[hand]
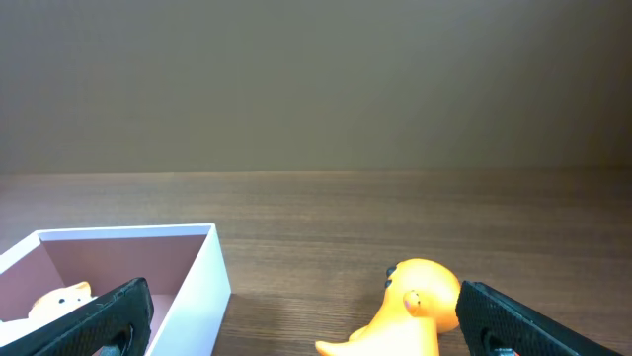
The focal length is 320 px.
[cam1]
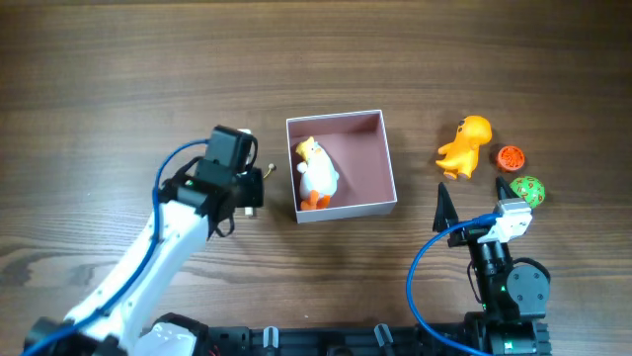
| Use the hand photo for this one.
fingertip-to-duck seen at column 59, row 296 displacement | 24.3 cm left, then 15.8 cm down, then 15.5 cm forward |
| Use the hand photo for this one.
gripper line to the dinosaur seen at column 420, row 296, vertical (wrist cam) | 12.5 cm down |
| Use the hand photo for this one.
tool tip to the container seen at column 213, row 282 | 23.5 cm |
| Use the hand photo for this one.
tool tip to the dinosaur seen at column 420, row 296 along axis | 12.5 cm |
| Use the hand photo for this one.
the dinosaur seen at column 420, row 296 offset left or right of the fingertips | 8.6 cm right |
